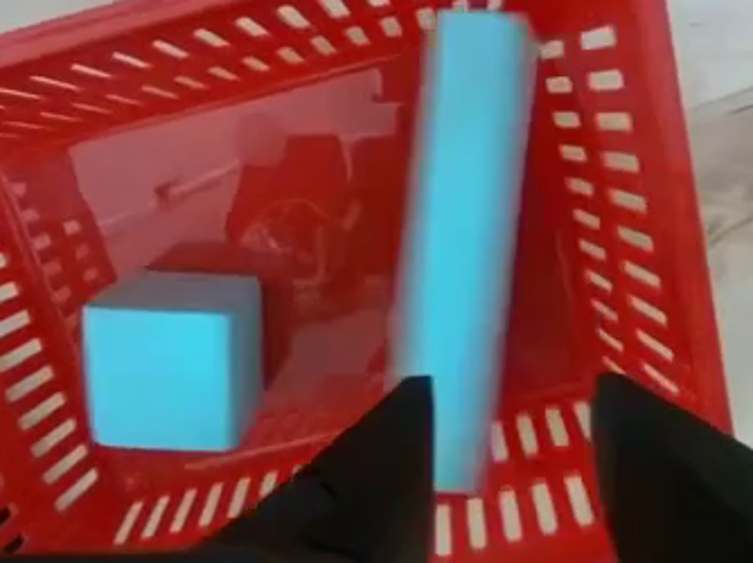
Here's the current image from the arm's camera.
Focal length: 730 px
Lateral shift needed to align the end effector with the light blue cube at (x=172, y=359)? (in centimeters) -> Probably 6.4 centimeters left.
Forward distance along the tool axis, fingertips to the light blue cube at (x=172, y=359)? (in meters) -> Close to 0.034 meters.
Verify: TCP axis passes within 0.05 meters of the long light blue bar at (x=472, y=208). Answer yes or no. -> yes
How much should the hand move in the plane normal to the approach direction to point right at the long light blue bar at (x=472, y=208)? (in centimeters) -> Move 0.5 centimeters left and 2.2 centimeters up.
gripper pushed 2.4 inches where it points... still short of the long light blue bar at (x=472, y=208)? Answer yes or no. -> no
